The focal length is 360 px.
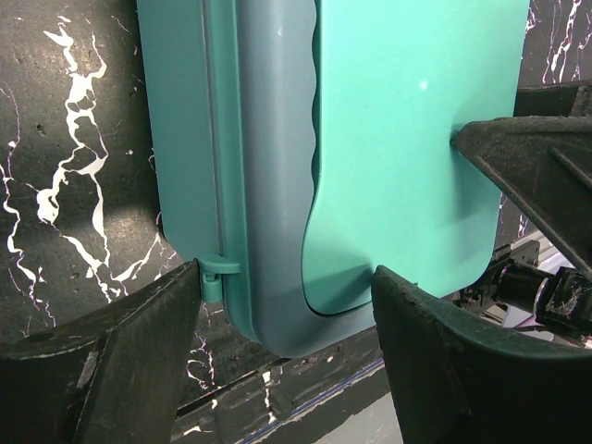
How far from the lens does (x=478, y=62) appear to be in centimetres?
15.7

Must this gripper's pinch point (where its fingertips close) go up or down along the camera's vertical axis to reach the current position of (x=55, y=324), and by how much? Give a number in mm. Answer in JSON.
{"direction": "down", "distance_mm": 45}

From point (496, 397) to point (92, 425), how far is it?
0.074 meters

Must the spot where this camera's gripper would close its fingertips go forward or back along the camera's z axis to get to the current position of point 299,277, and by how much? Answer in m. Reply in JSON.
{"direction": "back", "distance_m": 0.019}

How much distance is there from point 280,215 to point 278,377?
27.3 centimetres

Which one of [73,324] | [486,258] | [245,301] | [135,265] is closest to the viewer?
[73,324]

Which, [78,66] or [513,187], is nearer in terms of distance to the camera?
[513,187]

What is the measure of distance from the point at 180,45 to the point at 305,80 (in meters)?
0.063

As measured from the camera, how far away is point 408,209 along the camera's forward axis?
15.3cm

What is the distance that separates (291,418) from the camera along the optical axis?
368mm

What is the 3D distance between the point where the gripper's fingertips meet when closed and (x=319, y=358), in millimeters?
256

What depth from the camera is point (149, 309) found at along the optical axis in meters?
0.095

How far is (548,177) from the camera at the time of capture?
145 mm

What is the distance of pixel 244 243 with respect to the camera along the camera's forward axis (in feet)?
0.413

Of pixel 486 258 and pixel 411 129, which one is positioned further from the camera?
pixel 486 258

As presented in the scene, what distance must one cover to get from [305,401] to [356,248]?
11.55 inches

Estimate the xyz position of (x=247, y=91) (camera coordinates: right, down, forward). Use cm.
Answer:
(-1.3, -4.0, 10.9)

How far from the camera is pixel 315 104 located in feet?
0.386

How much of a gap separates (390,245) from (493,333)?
0.076 meters

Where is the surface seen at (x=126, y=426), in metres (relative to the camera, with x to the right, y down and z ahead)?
(-0.037, 0.046, 0.082)

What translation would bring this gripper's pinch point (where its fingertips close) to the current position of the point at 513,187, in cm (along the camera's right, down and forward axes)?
(9.7, -3.5, 0.2)

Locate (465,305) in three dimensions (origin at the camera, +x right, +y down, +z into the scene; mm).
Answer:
(246, 113, 503)

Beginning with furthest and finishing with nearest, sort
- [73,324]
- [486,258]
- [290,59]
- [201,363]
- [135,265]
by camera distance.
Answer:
[201,363] > [135,265] > [486,258] > [290,59] > [73,324]

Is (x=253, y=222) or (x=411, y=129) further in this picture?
(x=411, y=129)

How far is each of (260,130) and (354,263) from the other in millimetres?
64

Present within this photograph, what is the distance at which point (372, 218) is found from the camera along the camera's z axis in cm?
14.2

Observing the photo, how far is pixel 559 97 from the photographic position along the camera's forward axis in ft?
0.644
